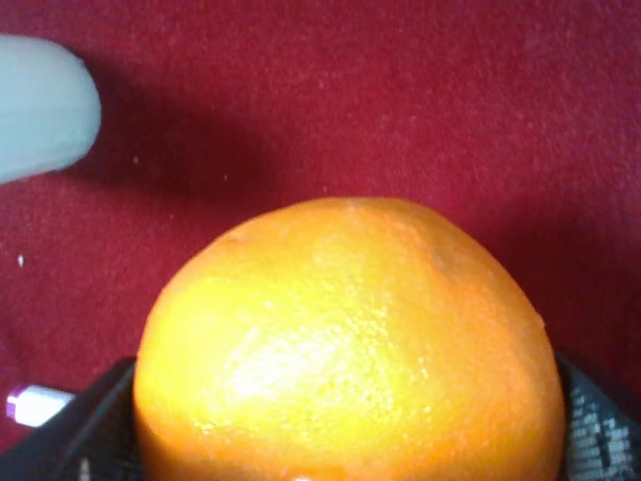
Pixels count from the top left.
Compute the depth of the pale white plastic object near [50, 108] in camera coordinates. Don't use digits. twenty centimetres
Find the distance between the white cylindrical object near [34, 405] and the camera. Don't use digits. twenty-six centimetres
